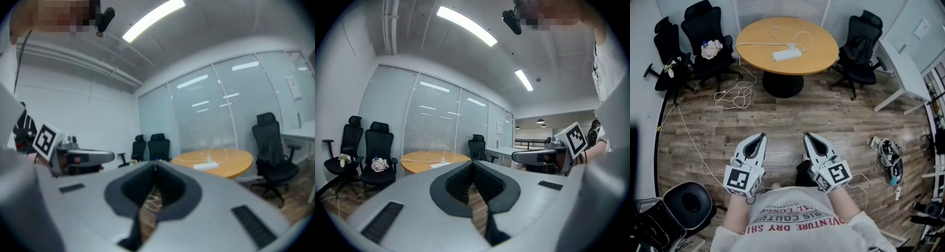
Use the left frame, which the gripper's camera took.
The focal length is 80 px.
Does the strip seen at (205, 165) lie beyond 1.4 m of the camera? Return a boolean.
false
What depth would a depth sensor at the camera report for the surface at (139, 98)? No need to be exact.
approx. 2.4 m
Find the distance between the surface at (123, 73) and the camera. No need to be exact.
approx. 1.7 m
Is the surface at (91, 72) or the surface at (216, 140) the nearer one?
the surface at (216, 140)
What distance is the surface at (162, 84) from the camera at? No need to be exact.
approx. 1.9 m
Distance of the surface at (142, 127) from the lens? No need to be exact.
approx. 2.3 m
